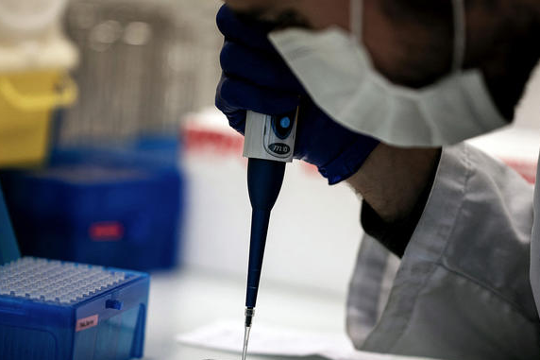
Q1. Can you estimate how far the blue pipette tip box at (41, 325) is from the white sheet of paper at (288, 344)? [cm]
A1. roughly 22.4 centimetres

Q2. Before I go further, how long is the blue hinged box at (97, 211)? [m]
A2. roughly 0.159 metres

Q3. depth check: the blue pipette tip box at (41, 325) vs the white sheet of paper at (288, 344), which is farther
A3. the white sheet of paper

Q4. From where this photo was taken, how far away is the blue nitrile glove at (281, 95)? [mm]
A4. roughly 811 millimetres

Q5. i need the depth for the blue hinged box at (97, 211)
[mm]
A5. roughly 1146 millimetres

